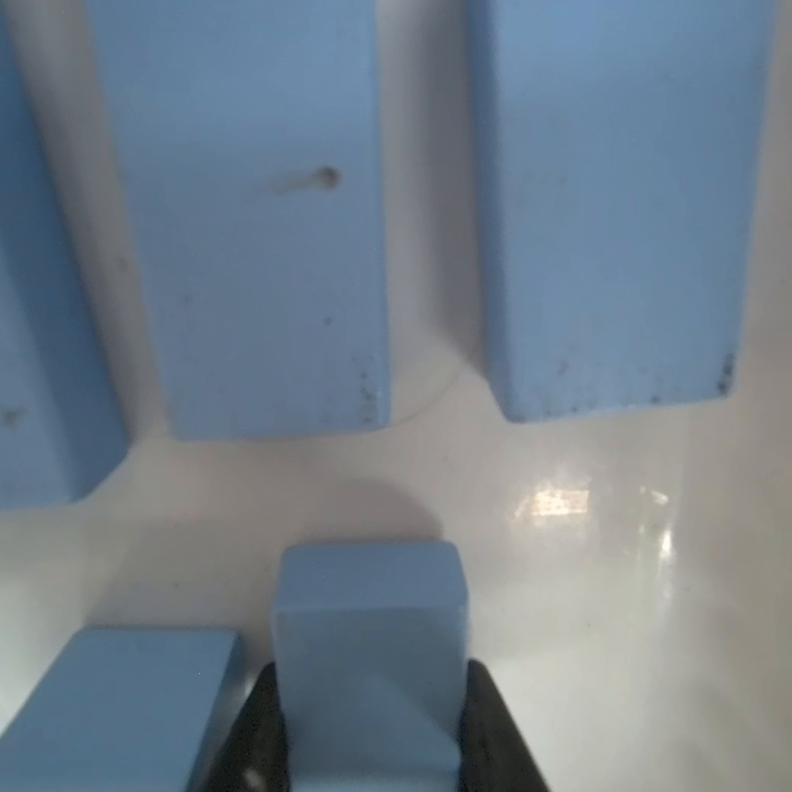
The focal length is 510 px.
* **distance from fingertips to the small sky-blue matte building block at (366, 603):** 3.0 centimetres
* **the blue block at (229, 12) left or right of hand:** Left
* **up/down move to align with the blue block at (229, 12) (tool frame):** Up: 9.6 centimetres
